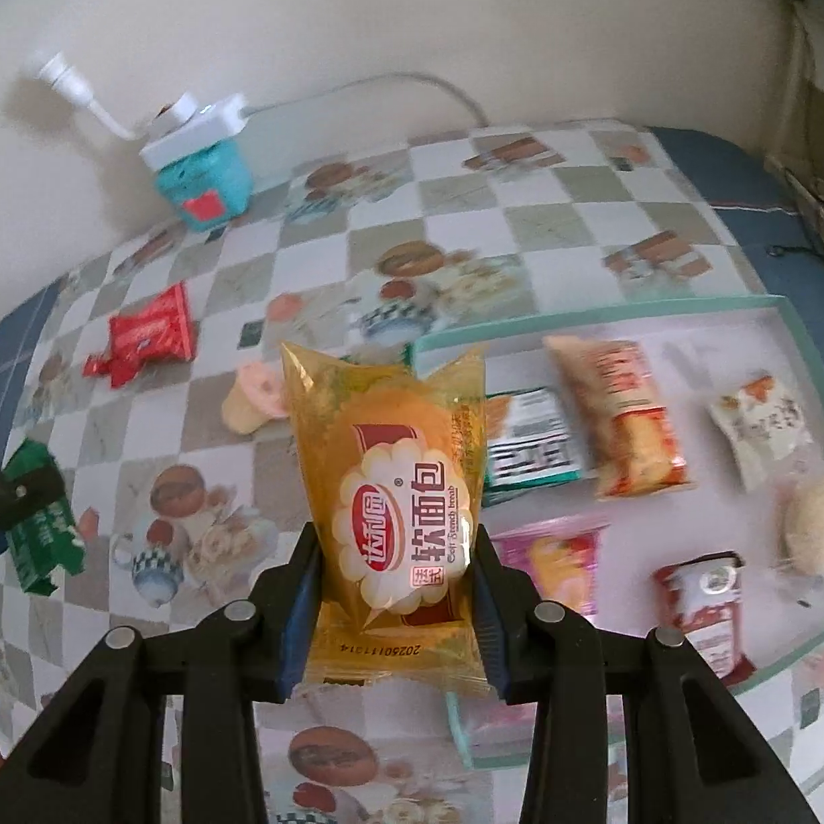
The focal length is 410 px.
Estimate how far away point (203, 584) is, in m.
0.226
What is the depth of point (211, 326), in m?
0.312
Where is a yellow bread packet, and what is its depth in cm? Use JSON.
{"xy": [391, 450], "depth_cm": 9.8}
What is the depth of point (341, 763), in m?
0.168
